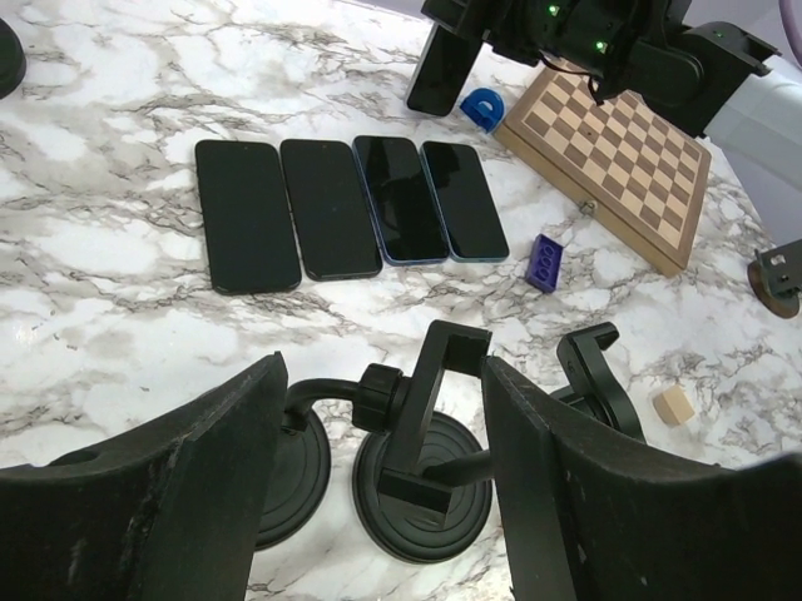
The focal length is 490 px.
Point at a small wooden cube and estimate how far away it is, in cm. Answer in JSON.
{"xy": [672, 406], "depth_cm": 49.9}
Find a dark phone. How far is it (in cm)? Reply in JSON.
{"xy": [323, 187], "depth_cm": 45.2}
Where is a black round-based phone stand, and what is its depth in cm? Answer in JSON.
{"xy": [414, 541], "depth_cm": 34.6}
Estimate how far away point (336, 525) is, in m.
0.343
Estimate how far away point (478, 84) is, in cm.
63.5
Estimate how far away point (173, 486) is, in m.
0.076
